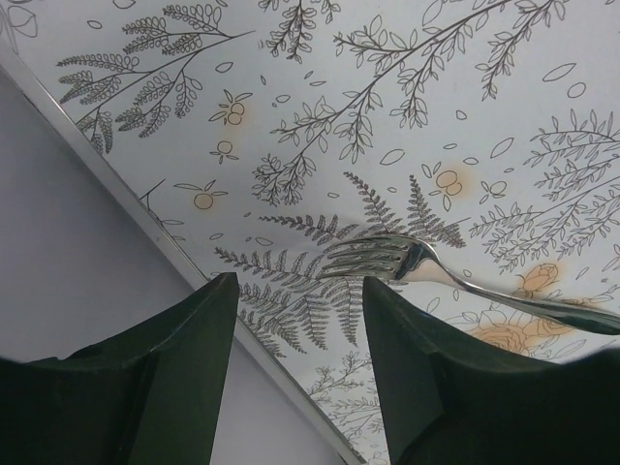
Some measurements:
Pick the nearer of the spot at pixel (291, 324) and the spot at pixel (562, 151).
=> the spot at pixel (562, 151)
How far away does the spot at pixel (434, 314) sit from the point where this was shot?
=> 21cm
For the spot at pixel (399, 251) and the spot at pixel (423, 123), which is farther from the camera?
=> the spot at pixel (399, 251)
Let me know the depth of the spot at pixel (45, 201).
=> 17cm
What's the distance from my viewpoint to the spot at pixel (181, 162)?
=> 16cm
how far is it the spot at pixel (562, 151) to the spot at pixel (45, 201)
=> 22cm
